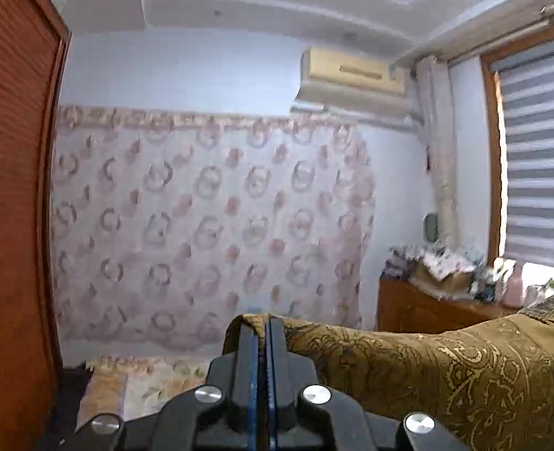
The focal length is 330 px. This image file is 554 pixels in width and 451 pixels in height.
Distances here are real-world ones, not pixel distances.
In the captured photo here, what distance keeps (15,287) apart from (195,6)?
74.97 inches

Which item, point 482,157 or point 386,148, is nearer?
point 482,157

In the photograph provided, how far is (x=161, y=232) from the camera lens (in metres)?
2.014

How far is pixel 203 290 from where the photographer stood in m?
2.104

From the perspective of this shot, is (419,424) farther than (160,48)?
No

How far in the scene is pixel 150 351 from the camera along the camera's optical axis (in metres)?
1.999

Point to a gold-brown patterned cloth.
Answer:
[471,385]

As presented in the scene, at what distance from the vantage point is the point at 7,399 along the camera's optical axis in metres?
0.606

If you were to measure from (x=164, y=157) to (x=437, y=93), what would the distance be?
6.556ft

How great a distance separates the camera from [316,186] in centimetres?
228.5

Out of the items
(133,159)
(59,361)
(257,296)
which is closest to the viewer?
(59,361)

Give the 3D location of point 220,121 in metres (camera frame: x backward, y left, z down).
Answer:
(-2.087, 0.364, -0.678)

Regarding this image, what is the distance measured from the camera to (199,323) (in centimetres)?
209.5

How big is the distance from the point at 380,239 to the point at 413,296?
553 millimetres

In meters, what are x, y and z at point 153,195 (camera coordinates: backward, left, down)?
(-1.991, 0.771, -0.192)

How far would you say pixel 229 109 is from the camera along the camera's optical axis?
6.894 feet

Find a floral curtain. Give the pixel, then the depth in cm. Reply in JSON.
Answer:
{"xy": [211, 233], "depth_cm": 211.2}

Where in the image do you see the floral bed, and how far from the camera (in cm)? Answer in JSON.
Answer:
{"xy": [152, 380], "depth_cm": 118.8}

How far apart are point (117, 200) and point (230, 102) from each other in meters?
0.970

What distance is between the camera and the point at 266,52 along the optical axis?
2.149m
